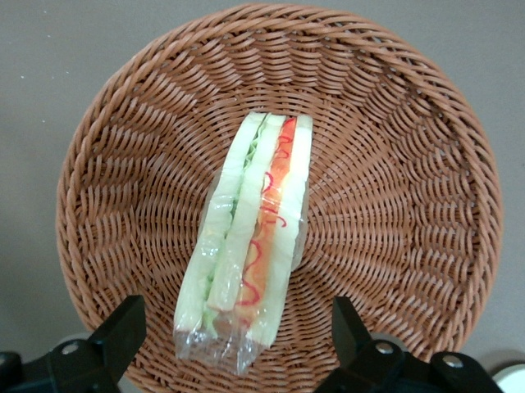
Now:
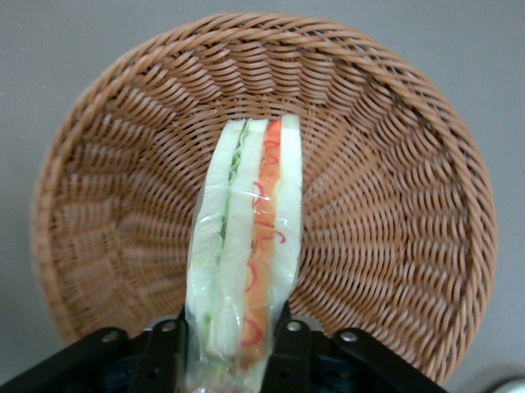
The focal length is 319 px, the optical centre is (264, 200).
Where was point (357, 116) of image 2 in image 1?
[370, 106]
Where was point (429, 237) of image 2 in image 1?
[437, 222]
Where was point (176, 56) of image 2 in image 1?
[204, 43]
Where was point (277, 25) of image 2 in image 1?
[301, 16]
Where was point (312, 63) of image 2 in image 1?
[332, 53]
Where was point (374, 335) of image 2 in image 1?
[382, 319]
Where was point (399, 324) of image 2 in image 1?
[406, 308]
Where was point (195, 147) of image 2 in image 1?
[215, 133]
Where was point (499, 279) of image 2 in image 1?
[501, 267]
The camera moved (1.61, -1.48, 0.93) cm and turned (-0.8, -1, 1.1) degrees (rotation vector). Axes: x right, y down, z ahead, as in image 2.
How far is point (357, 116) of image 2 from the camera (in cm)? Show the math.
Same point in image 1: (370, 106)
Lens distortion: small
Without the rotation = (370, 106) rotated by (0.8, 1, -1.1) degrees = (375, 98)
Parallax in x = 375 − 357 = 18 px
Pixels from centre = 375 − 264 = 111 px
Depth = (focal length × move right − pixels from centre × move ahead) ÷ parallax = (319 × 1.61 − 111 × 0.93) ÷ 18 = (513.59 − 103.23) ÷ 18 = 410.36 ÷ 18 = 22.8 cm
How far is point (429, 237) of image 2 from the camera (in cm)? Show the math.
Same point in image 1: (437, 222)
Lens distortion: small
Without the rotation = (437, 222) rotated by (0.8, 1, -1.1) degrees = (444, 214)
Parallax in y = 214 − 237 = -23 px
Pixels from centre = 214 − 200 = 14 px
Depth = (focal length × move down − pixels from centre × move ahead) ÷ parallax = (319 × (-1.48) − 14 × 0.93) ÷ (-23) = (-472.12 − 13.02) ÷ (-23) = -485.14 ÷ (-23) = 21.1 cm
